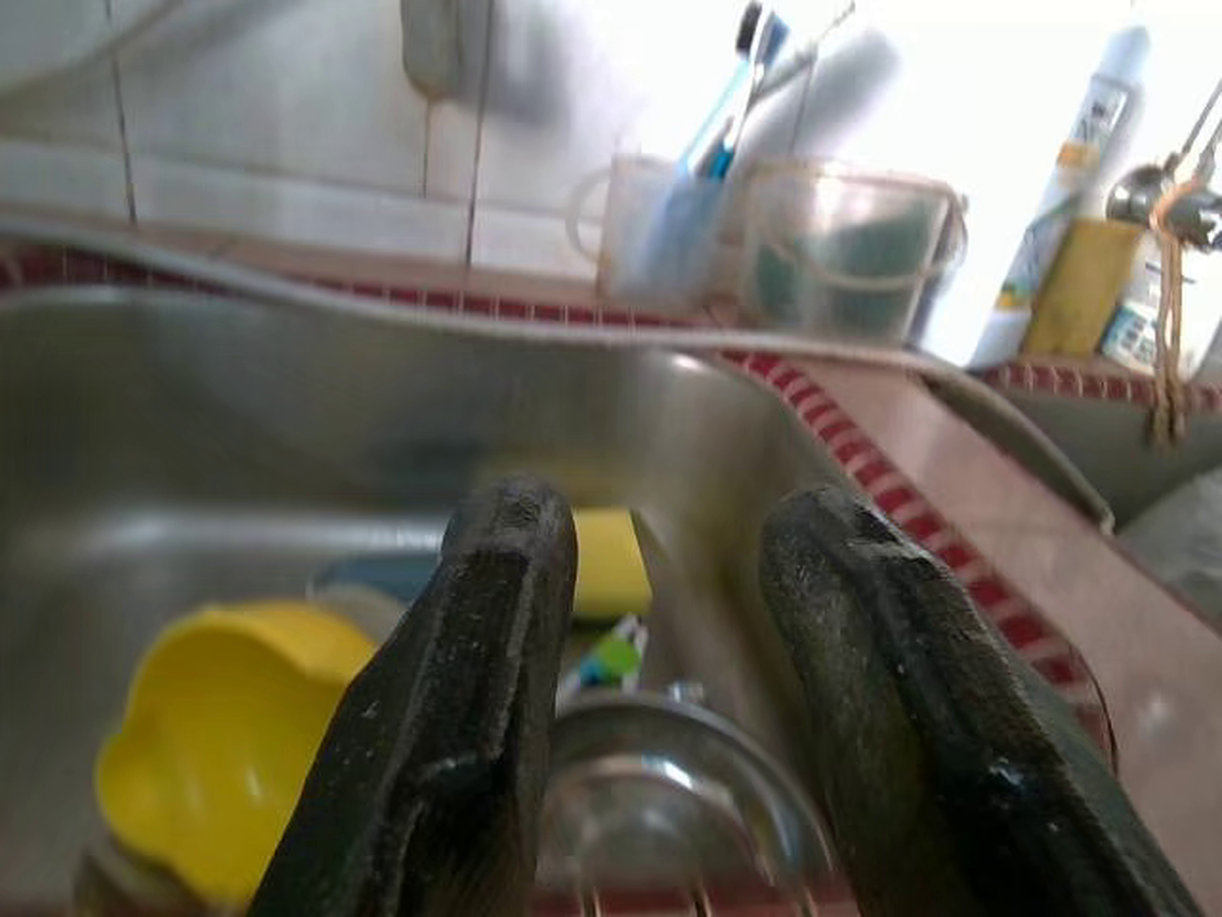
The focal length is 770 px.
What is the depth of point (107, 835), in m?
0.283
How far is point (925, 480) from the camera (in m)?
0.312
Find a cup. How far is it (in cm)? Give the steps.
Pixel: (212, 736)
Edge pixels: (155, 861), (284, 601)
Apparent span = √((284 − 155)² + (861 − 601)²) = 290 px
Real span ≈ 9.8 cm
Depth = focal length × real span / apparent span = 770 × 9.8 / 290 = 26.0 cm
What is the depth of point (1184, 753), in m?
0.191
